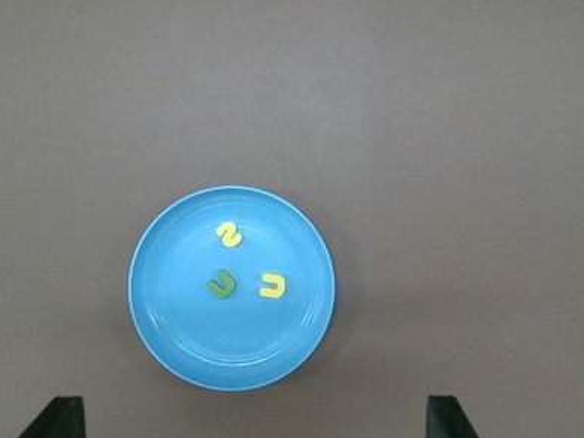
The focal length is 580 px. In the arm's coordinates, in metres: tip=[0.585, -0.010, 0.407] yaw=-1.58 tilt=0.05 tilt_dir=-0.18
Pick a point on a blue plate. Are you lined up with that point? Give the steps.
Blue plate: pixel (185, 332)
Spot straight below the gripper: (281, 236)
Offset right in the picture: about -0.096 m
Offset up in the picture: about -0.094 m
Picture right, in the arm's axes = (cos(yaw), sin(yaw)) = (cos(-1.58), sin(-1.58)) = (-0.009, -1.000)
Picture up, in the arm's axes = (-sin(yaw), cos(yaw)) = (1.000, -0.009)
Move = offset right * picture right + offset up * picture up = -0.096 * (-0.009, -1.000) + (-0.094) * (1.000, -0.009) = (-0.093, 0.097) m
Goal = tip + move = (0.585, -0.010) + (-0.093, 0.097) = (0.492, 0.087) m
Length of the move = sqrt((-0.093)^2 + 0.097^2) = 0.134 m
Lined up (within 0.02 m)? 0.134 >= 0.02, so no
